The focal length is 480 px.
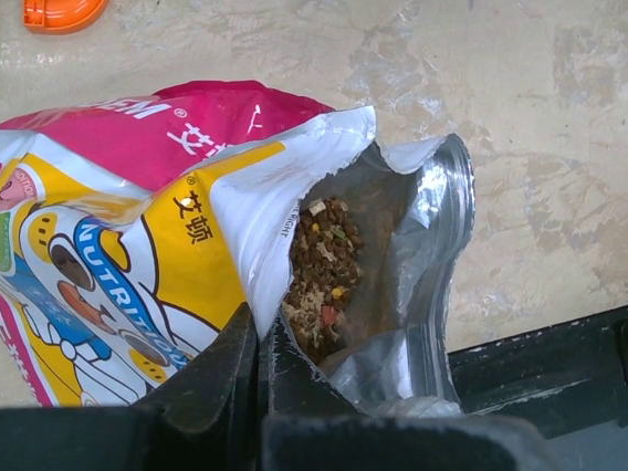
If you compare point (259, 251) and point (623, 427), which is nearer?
point (259, 251)

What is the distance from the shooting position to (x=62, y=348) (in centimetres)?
22.7

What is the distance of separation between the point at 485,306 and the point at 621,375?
6.98 inches

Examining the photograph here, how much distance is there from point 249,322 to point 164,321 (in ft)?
0.179

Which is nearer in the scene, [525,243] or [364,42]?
[364,42]

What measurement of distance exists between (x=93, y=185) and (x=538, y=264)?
444mm

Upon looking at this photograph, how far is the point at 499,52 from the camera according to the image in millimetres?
473

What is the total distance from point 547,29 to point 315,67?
24.6cm

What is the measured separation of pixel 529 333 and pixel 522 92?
0.243m

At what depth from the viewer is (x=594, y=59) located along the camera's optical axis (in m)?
0.500

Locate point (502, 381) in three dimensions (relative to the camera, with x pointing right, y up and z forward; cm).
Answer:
(18.8, -14.7, 48.6)

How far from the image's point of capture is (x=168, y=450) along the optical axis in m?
0.040

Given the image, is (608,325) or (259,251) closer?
(259,251)

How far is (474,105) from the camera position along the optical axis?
1.539 feet

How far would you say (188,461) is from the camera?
46mm

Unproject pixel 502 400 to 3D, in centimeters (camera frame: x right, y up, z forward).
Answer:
(18.8, -16.6, 48.6)

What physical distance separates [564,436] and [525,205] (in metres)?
0.244

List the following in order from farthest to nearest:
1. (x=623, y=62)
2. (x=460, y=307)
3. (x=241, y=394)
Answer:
(x=623, y=62), (x=460, y=307), (x=241, y=394)

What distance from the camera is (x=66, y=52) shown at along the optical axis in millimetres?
376

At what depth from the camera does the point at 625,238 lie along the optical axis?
20.47 inches

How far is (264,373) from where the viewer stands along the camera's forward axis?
9.2 centimetres

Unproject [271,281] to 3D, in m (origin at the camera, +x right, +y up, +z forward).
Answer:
(-0.012, -0.012, 0.126)

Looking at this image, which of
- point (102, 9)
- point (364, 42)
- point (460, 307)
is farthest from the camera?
point (460, 307)
